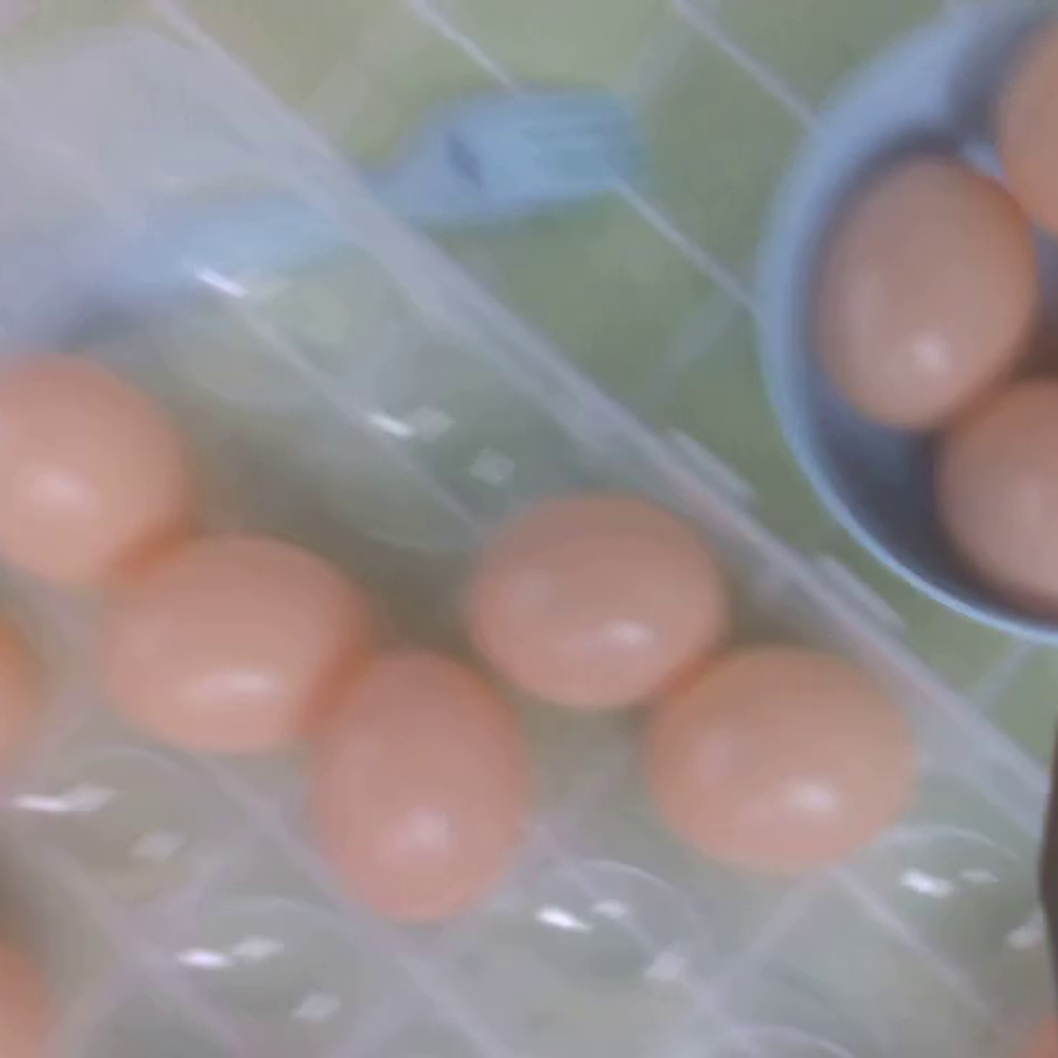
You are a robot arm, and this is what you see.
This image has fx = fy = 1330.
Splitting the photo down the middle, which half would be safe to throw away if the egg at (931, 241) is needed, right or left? Left.
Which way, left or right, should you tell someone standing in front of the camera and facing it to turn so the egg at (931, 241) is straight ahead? Left.
